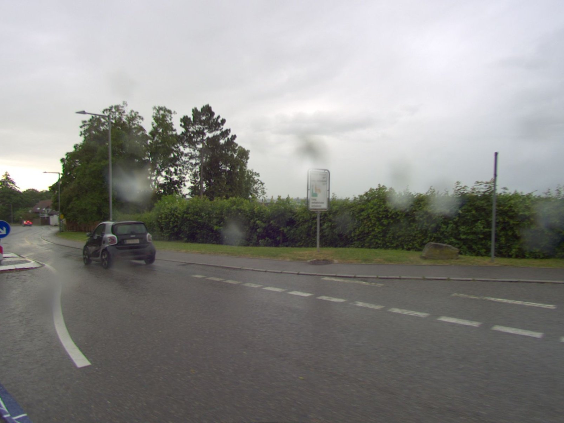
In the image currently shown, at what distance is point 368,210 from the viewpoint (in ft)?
48.2

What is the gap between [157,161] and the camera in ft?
146

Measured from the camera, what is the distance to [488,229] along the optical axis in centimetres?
1174

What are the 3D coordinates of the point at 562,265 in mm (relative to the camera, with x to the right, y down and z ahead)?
(7365, 1372, 9518)

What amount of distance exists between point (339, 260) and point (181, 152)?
4364 cm

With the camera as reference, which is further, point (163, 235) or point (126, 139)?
point (126, 139)

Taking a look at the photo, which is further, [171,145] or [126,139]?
[171,145]

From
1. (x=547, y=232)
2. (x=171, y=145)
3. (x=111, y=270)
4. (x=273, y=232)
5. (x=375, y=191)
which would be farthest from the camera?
(x=171, y=145)

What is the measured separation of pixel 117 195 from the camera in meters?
42.9

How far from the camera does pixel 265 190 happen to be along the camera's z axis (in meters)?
70.6

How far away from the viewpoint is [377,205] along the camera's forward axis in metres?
14.5

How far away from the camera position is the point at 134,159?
44.7 metres

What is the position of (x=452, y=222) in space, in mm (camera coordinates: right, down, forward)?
(5936, 377, 12503)

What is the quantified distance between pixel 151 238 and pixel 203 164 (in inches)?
1695

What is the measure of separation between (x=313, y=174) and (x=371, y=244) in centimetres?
451

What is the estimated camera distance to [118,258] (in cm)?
1027

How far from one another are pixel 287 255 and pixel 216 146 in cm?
4225

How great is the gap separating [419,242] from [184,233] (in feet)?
53.7

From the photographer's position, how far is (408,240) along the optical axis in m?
13.7

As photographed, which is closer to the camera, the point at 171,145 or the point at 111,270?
the point at 111,270

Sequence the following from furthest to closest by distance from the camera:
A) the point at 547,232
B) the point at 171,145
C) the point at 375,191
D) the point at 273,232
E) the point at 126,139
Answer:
1. the point at 171,145
2. the point at 126,139
3. the point at 273,232
4. the point at 375,191
5. the point at 547,232

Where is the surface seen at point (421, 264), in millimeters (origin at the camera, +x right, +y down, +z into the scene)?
(3648, 1366, 9388)

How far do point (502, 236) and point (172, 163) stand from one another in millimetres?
48062
